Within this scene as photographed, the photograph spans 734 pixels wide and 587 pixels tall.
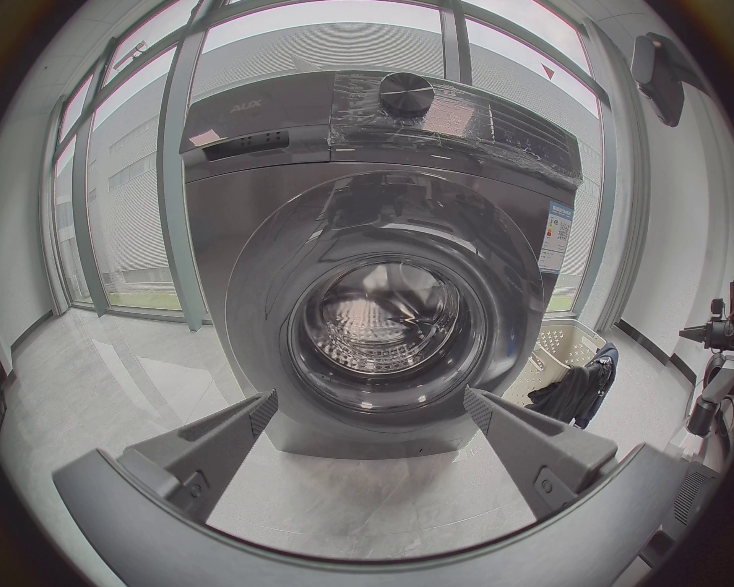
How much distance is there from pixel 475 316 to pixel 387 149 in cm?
24.4

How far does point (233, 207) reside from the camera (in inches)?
8.19

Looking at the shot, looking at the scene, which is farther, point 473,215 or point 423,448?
point 423,448

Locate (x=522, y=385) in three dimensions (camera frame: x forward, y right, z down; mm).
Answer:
(514, 512, 304)

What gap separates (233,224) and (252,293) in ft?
0.306

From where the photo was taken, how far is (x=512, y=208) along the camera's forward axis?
209mm

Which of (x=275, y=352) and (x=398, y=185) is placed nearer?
(x=398, y=185)

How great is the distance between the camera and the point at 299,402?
0.318 m

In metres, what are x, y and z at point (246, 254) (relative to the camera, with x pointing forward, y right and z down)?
(0.202, -0.135, -0.043)

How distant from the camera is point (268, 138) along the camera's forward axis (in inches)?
6.82

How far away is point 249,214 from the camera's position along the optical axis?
213 mm

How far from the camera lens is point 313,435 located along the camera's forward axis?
1.356 ft

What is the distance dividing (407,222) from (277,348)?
0.245m

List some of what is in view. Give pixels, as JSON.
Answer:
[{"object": "door glass", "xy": [382, 321]}]

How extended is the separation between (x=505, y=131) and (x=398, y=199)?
172 millimetres

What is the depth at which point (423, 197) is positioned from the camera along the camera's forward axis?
0.181 metres

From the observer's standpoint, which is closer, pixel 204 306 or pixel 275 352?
pixel 275 352

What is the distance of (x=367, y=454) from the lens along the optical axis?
1.527 feet
